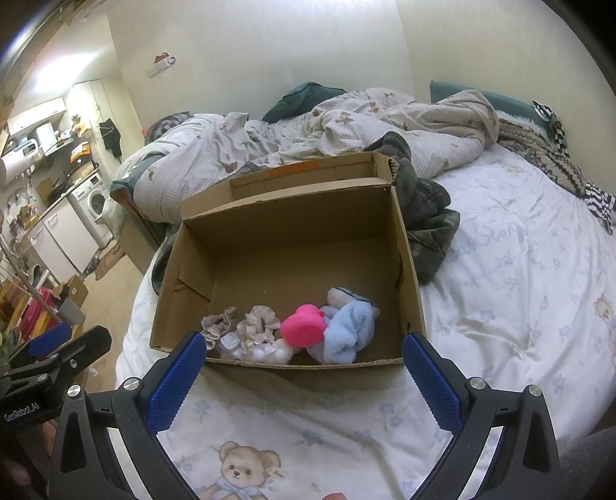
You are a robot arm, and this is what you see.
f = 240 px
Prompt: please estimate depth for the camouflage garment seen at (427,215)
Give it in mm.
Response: Somewhere near 311 mm.

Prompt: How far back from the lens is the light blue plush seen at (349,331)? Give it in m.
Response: About 0.216 m.

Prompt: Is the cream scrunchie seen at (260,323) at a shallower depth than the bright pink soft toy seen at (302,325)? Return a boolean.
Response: false

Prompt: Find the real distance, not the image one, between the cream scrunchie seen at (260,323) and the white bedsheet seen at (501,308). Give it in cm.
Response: Roughly 31.9 cm.

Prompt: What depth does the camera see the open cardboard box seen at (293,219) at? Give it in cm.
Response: Roughly 30.2 cm from the viewpoint.

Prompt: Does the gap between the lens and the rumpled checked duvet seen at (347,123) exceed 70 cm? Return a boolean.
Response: false

